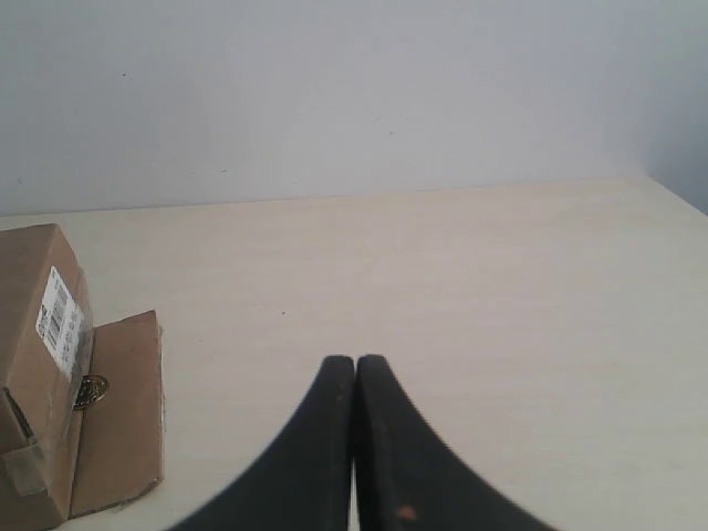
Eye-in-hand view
[INFO] the spot at (426, 177) depth from viewpoint: 27.1 inches
[INFO] the spot at (25, 500) distance from viewpoint: 11.7 inches
[INFO] true distance the spot at (362, 52) to the spot at (25, 500): 19.6 inches
[INFO] farther one between the spot at (376, 431) and the spot at (84, 511): the spot at (84, 511)
[INFO] the spot at (362, 52) distance to camera: 23.6 inches
[INFO] depth to the spot at (332, 402): 3.7 inches
[INFO] the spot at (35, 55) distance from viewpoint: 22.4 inches
